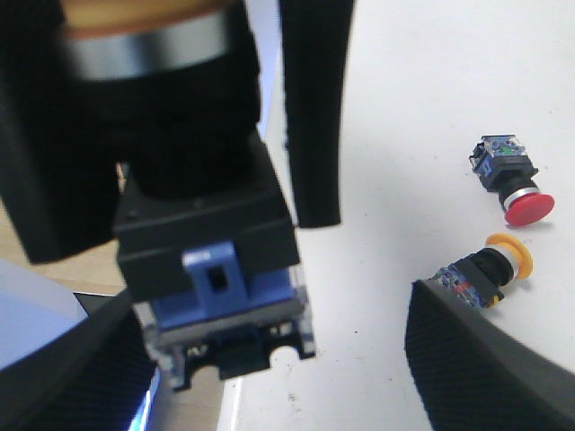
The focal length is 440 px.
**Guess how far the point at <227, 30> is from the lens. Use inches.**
approximately 2.3 in

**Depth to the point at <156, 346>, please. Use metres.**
approximately 0.075 m

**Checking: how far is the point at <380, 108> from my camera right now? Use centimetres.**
approximately 43.5 cm

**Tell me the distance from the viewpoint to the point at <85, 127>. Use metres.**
approximately 0.071 m

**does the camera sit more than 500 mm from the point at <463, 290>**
no

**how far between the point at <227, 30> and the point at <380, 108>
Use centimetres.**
approximately 39.6 cm

